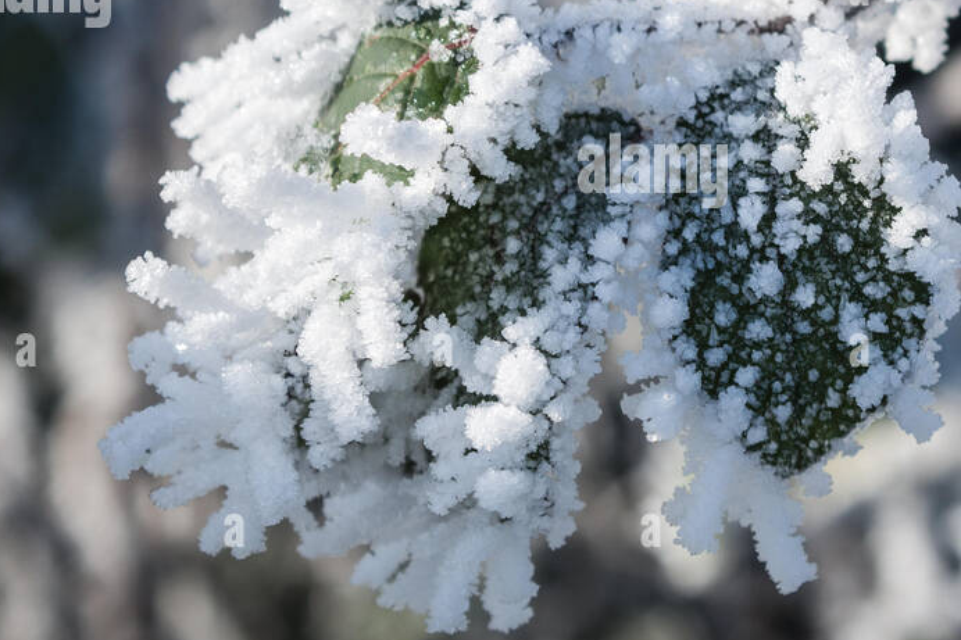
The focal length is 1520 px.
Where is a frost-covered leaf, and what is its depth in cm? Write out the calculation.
Pixel: (395, 86)
Edge pixels: (317, 168), (456, 21)
Apparent size = √((456 - 317)² + (168 - 21)²) = 202 px
Physical size ≈ 2.1 cm
Distance = focal length · physical size / apparent size = 1520 · 2.1 / 202 = 15.8 cm
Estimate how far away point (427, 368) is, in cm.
15.9
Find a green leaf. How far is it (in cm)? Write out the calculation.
Pixel: (804, 274)
Edge pixels: (740, 82), (826, 454)
Apparent size = √((826 - 740)² + (454 - 82)²) = 382 px
Physical size ≈ 3.9 cm
Distance = focal length · physical size / apparent size = 1520 · 3.9 / 382 = 15.5 cm
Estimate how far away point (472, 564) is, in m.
0.16
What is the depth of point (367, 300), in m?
0.15
